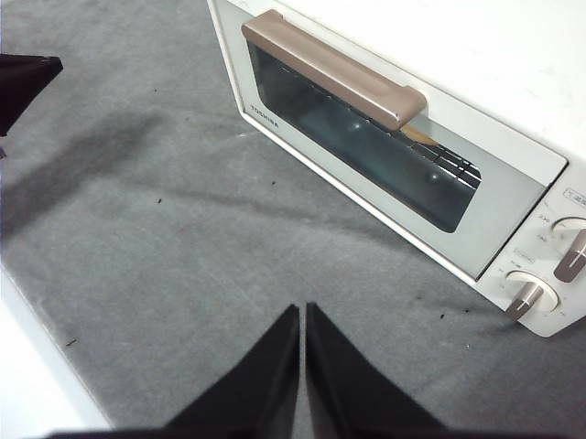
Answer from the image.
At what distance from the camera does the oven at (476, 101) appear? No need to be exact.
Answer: Somewhere near 22 cm.
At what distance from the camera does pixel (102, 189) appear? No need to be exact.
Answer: Somewhere near 46 cm.
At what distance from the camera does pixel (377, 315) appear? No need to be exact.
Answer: Somewhere near 37 cm.
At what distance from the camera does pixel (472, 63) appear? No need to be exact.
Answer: Somewhere near 23 cm.
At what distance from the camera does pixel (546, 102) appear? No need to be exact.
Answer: Somewhere near 21 cm.
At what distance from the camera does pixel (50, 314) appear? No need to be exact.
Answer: Somewhere near 39 cm.
